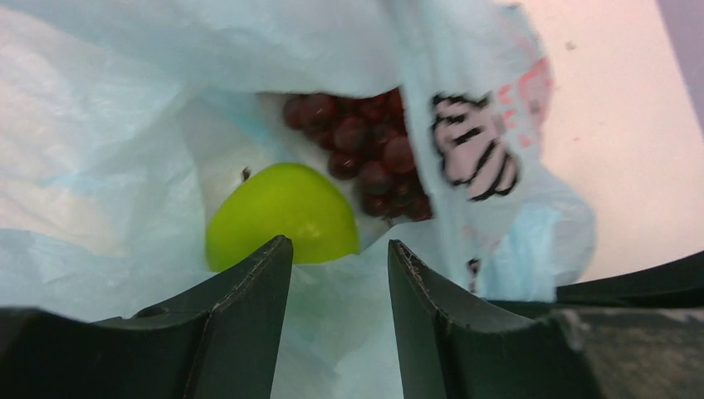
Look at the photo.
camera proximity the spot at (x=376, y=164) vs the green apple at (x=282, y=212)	the green apple at (x=282, y=212)
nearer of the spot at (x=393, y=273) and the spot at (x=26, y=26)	the spot at (x=393, y=273)
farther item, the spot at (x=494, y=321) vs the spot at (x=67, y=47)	the spot at (x=67, y=47)
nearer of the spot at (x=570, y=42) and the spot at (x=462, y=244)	the spot at (x=462, y=244)
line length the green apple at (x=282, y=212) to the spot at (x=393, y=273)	7.7 cm
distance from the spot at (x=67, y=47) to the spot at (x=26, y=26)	2.0 cm
